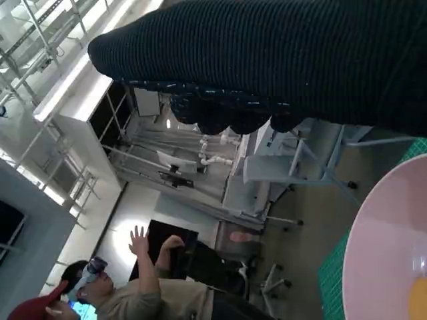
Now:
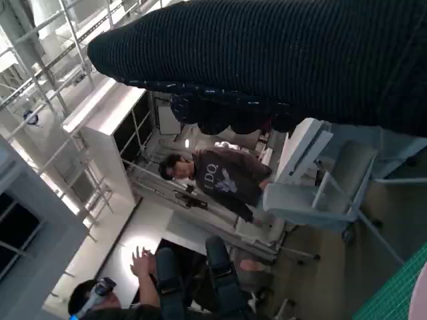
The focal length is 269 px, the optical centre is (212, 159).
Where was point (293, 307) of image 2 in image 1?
[281, 271]
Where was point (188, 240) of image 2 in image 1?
[177, 219]
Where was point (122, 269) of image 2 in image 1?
[115, 252]
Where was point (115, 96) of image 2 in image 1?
[87, 79]
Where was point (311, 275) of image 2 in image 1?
[296, 239]
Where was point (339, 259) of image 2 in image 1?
[320, 222]
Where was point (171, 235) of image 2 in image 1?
[160, 215]
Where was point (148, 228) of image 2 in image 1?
[137, 211]
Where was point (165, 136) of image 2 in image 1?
[145, 118]
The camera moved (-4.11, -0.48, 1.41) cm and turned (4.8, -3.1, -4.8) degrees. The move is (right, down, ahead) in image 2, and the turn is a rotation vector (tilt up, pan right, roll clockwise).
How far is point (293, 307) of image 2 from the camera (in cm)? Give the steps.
In image 1: (281, 271)
Lens distortion: small
Without the rotation = (281, 271) rotated by (-4.8, 3.1, 4.8) degrees = (289, 307)
Shift in x = 289 − 293 = -4 px, too small to triangulate
Estimated depth ≈ 259.1 cm
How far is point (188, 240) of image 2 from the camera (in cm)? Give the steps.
In image 1: (177, 219)
Lens distortion: small
Without the rotation = (177, 219) rotated by (-4.8, 3.1, 4.8) degrees = (185, 240)
Shift in x = 185 − 188 = -3 px, too small to triangulate
Estimated depth ≈ 429.9 cm
